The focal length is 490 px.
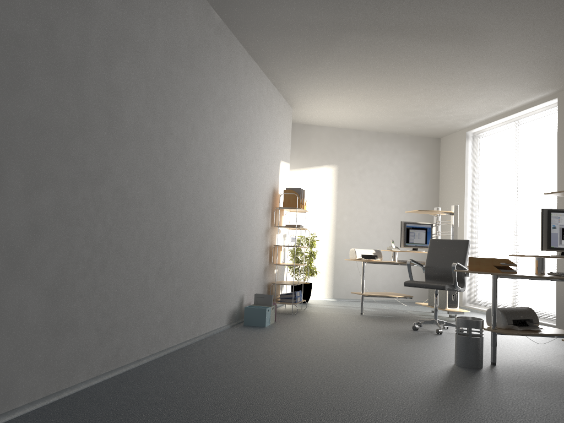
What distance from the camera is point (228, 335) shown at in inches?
181

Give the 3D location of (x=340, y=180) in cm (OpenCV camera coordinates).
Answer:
(101, -53, 849)

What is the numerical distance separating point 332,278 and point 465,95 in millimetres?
3618

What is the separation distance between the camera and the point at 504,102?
6.71m

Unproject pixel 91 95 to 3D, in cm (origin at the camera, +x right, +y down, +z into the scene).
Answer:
(-109, -67, 279)

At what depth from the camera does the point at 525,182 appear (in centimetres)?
680

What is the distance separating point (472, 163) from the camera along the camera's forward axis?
809 centimetres

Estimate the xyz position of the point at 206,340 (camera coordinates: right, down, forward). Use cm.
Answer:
(-66, 114, 431)

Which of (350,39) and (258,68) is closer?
(350,39)

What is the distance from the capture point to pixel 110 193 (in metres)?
3.00

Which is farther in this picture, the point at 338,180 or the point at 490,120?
the point at 338,180

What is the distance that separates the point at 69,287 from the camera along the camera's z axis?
8.74ft

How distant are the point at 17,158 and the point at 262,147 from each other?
397 cm

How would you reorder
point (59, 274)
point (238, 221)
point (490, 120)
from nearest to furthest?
point (59, 274), point (238, 221), point (490, 120)

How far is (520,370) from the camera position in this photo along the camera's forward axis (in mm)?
3754

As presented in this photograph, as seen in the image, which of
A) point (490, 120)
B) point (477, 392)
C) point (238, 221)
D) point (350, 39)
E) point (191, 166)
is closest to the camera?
point (477, 392)

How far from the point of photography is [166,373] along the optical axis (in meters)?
3.18

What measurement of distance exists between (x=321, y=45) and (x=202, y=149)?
1.83 m

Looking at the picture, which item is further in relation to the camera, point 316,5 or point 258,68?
point 258,68

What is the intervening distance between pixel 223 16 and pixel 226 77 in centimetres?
56

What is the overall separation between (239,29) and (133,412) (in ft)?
12.2

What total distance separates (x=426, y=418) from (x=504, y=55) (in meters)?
4.11

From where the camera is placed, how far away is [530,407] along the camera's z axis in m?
2.82
